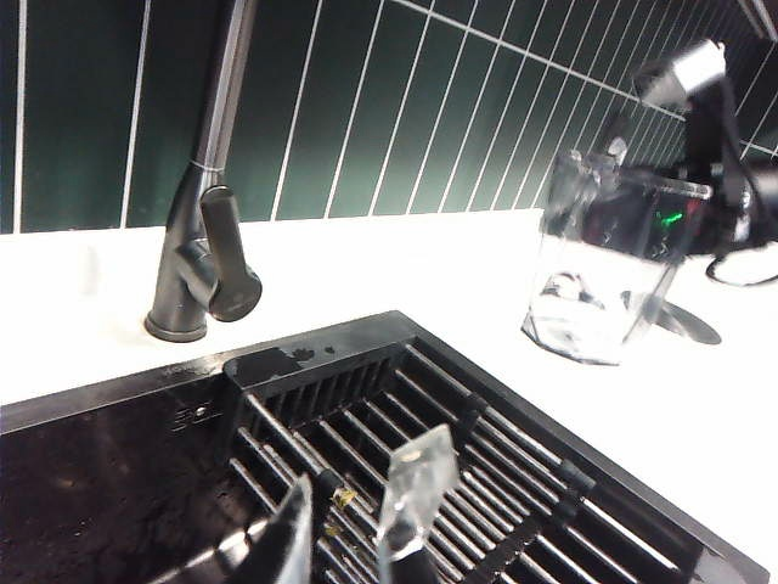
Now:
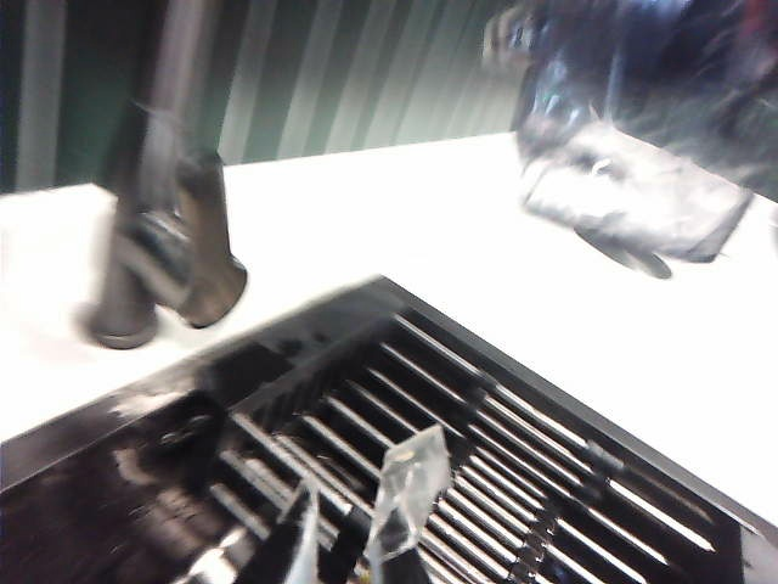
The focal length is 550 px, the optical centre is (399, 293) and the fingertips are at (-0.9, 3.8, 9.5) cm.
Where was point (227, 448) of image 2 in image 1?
[244, 424]
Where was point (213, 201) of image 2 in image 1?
[227, 222]
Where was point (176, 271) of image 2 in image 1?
[208, 279]
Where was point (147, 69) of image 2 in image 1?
[200, 138]
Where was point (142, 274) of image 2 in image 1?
[188, 282]
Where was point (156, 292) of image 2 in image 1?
[196, 296]
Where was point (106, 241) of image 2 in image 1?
[168, 260]
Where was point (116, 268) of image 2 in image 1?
[174, 280]
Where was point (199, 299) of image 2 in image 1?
[221, 299]
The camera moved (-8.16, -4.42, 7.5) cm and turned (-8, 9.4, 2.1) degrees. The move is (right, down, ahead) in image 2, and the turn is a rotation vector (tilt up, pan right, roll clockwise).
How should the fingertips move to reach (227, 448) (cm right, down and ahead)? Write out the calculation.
Same point in image 1: (244, 424)
Lens distortion: small
With the camera's turn undone = (244, 424) rotated by (8, -9.4, -2.1) degrees = (150, 358)
Disparity in y = 358 - 448 = -90 px
Pixels from centre = 358 - 293 = 65 px
Depth = (focal length · move down - pixels from centre · move ahead) / disparity = (550 · (-4.42) - 65 · 7.5) / (-90) = (-2431 - 487.5) / (-90) = -2918.5 / (-90) = 32.4 cm
Right of the camera = (x - centre x) · depth / focal length = (227 - 399) · 32.4 / 550 = -10.1 cm
Down from the camera = (y - centre y) · depth / focal length = (448 - 293) · 32.4 / 550 = 9.1 cm
From the fingertips = (right, down, depth) - fingertips = (-10.1, 9.1, 32.4) - (-0.9, 3.8, 9.5) = (-9.2, 5.3, 22.9) cm
Between the fingers? no
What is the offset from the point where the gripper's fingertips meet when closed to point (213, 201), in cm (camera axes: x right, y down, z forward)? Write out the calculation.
Same point in image 1: (227, 222)
Lens distortion: small
With the camera's turn undone = (227, 222) rotated by (8, -9.4, -2.1) degrees = (110, 143)
Disparity in x = 110 - 213 = -103 px
Pixels from centre = 110 - 399 = -289 px
Depth = (focal length · move right - pixels from centre · move ahead) / disparity = (550 · (-8.16) - (-289) · 7.5) / (-103) = (-4488 - (-2167.5)) / (-103) = -2320.5 / (-103) = 22.5 cm
Right of the camera = (x - centre x) · depth / focal length = (213 - 399) · 22.5 / 550 = -7.6 cm
Down from the camera = (y - centre y) · depth / focal length = (201 - 293) · 22.5 / 550 = -3.8 cm
From the fingertips = (right, down, depth) - fingertips = (-7.6, -3.8, 22.5) - (-0.9, 3.8, 9.5) = (-6.7, -7.6, 13.0) cm
Between the fingers? no
